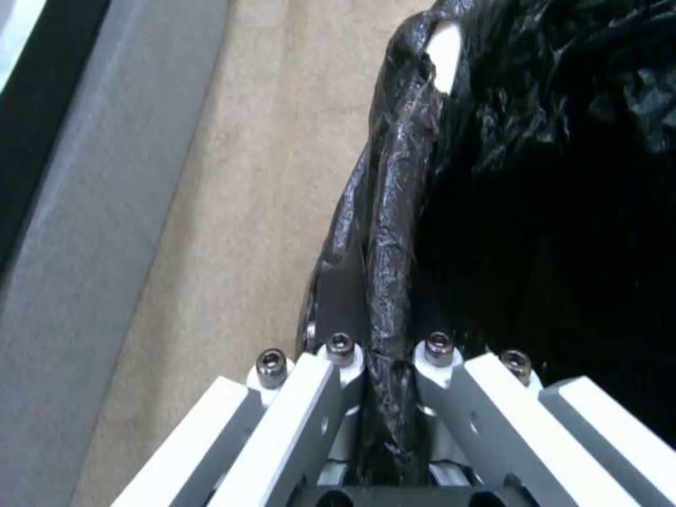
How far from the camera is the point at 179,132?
54.7 cm

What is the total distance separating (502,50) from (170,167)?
19.89 inches

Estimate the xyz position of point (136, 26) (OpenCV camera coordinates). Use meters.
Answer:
(-0.261, -0.221, 0.436)

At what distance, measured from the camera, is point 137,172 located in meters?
0.459

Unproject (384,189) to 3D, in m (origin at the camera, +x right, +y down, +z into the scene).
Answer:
(0.014, -0.016, 0.108)

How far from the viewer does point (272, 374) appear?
9.1cm

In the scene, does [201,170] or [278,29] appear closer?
[201,170]

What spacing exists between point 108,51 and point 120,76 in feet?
0.071

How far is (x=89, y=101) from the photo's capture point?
1.240ft

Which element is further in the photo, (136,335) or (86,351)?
(136,335)

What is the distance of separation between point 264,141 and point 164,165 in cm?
15.2

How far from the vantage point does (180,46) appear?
0.533m

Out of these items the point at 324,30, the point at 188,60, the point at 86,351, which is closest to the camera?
the point at 86,351

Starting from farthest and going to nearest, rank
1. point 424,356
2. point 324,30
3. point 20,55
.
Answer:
point 324,30 > point 20,55 > point 424,356

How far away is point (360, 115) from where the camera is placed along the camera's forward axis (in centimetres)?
54.5

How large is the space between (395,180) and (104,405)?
49.5 centimetres

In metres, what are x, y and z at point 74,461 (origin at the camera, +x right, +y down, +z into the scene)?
(-0.318, 0.182, 0.407)

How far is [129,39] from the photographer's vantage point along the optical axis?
42.5 cm

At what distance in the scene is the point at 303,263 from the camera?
47.2 centimetres

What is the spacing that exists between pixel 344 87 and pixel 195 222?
0.945ft

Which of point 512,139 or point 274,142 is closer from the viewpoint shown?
point 512,139

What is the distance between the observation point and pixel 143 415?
43.3cm

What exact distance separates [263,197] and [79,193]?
22.5 centimetres
